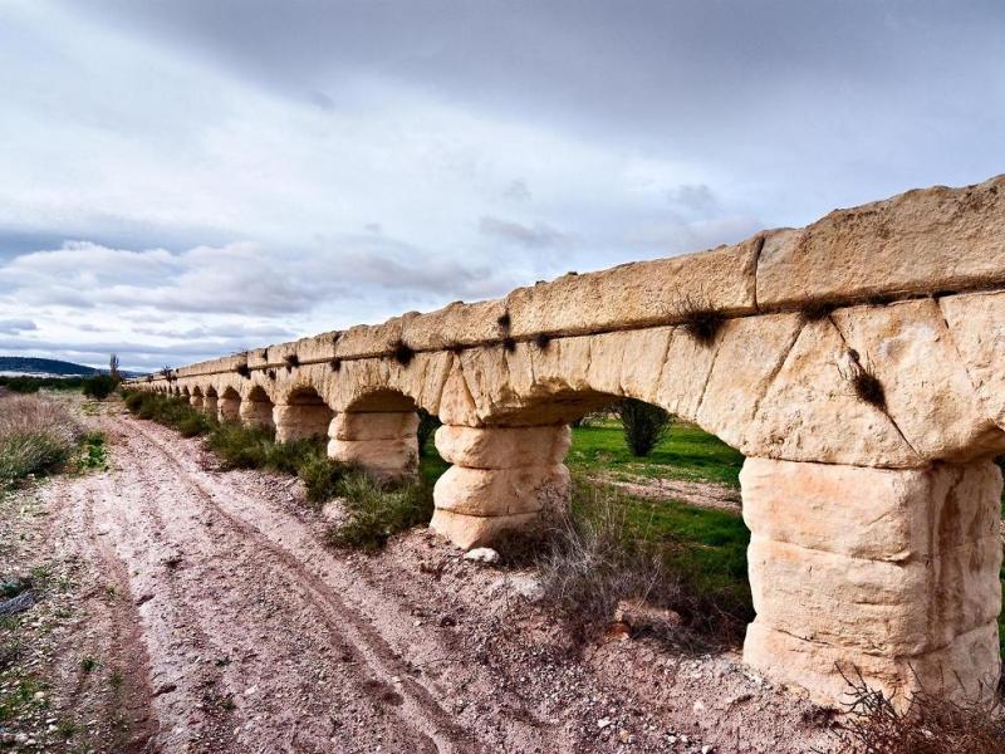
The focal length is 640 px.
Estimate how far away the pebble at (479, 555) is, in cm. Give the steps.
Opposite edges: (463, 555), (499, 555)
True span ≈ 30.6 cm
Span in pixels = 499 − 463 = 36 px
Depth = focal length × true span / span in pixels = 640 × 30.6 / 36 = 544.0 cm
